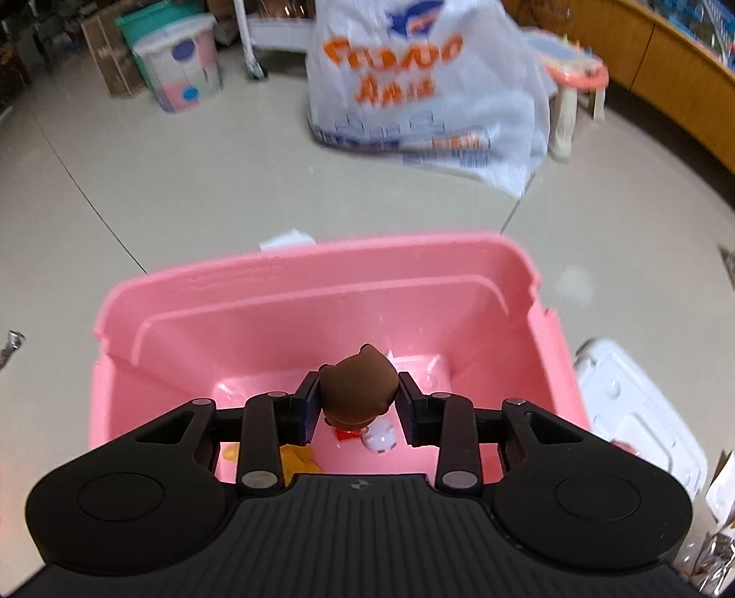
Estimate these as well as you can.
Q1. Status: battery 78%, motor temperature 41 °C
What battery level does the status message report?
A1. 78%

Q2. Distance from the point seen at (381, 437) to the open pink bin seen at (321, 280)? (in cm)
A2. Approx. 13.7cm.

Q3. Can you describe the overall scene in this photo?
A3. A black gripper holds a brown object above an open pink bin with a few small colourful items inside. The bin sits on a pale tiled floor, with a white plastic bag with orange lettering behind it. Other household items, including a small stool and some containers, are around the edges.

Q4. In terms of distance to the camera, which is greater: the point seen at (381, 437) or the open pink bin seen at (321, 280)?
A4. The point seen at (381, 437).

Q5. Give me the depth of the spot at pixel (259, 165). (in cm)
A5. Approx. 46.5cm.

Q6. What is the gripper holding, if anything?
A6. It is holding a rounded brown object between its fingers.

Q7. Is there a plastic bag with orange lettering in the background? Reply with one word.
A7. Yes

